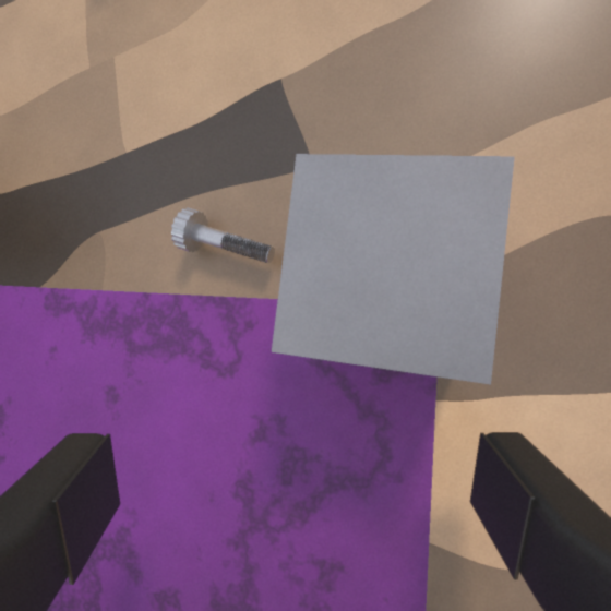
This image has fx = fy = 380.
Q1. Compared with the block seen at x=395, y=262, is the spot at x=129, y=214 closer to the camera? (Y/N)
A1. N.

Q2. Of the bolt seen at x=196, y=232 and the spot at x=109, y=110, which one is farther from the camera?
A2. The spot at x=109, y=110 is further.

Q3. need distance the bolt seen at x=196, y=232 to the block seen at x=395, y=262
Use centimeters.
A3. Around 7.5 cm, point to point.

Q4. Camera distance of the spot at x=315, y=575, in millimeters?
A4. Somewhere near 120 mm.

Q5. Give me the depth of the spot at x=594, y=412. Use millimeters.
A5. It's roughly 105 mm from the lens.

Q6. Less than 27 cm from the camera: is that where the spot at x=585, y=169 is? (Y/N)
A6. Y.

